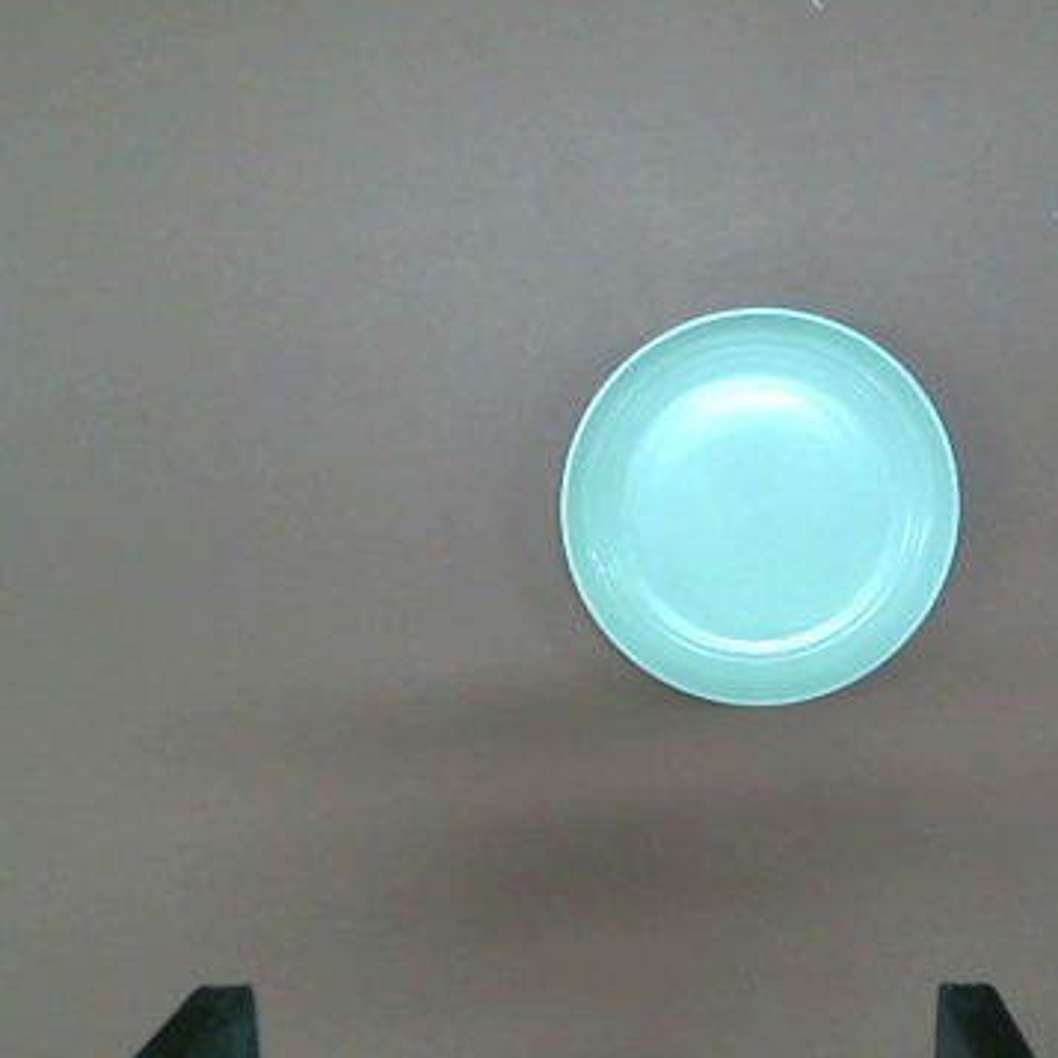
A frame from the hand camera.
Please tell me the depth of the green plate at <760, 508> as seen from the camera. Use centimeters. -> 59.1 centimeters
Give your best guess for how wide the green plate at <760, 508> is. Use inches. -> 7.8 inches
